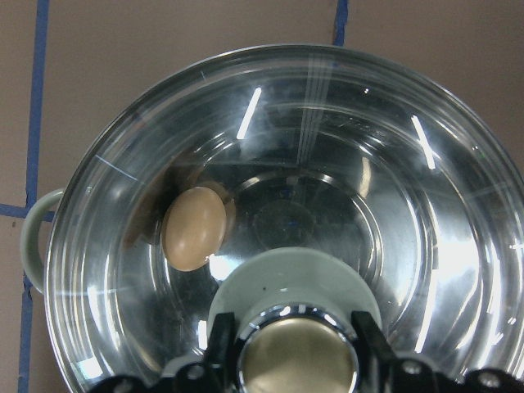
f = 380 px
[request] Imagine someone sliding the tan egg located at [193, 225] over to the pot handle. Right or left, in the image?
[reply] Left.
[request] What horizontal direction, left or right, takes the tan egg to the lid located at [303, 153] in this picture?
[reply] Right.
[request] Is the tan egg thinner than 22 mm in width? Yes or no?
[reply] No.
